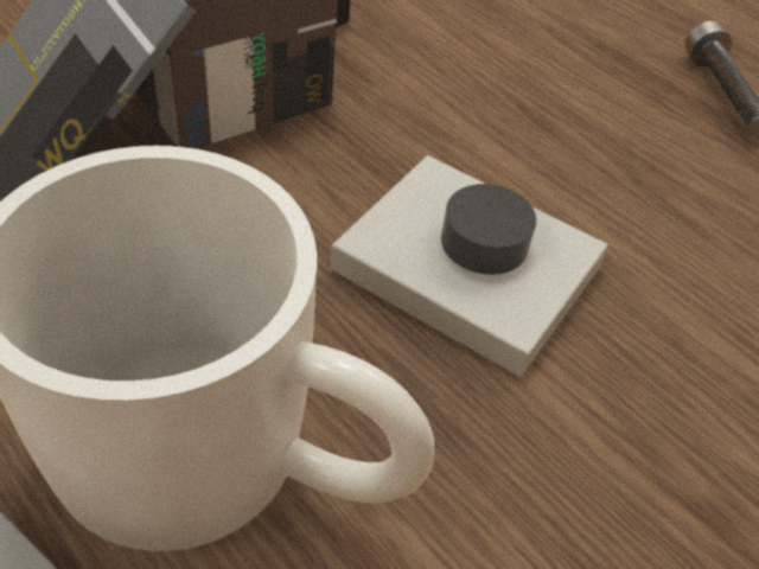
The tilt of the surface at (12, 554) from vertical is 90 degrees.
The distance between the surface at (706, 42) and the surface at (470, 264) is 7.6 inches.
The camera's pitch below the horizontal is 48 degrees.
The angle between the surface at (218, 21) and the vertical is 0 degrees.
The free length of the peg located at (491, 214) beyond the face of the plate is 0.5 inches.
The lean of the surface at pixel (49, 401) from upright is 0 degrees.
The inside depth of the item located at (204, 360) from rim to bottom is 2.9 inches.
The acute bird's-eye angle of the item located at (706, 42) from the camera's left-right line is 83 degrees.
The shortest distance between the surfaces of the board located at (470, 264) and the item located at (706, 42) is 4.3 inches.
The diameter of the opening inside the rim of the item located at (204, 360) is 2.7 inches.
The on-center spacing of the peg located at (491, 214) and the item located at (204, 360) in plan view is 4.8 inches.
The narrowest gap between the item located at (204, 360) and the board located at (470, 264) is 1.8 inches.
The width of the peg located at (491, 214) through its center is 1.2 inches.
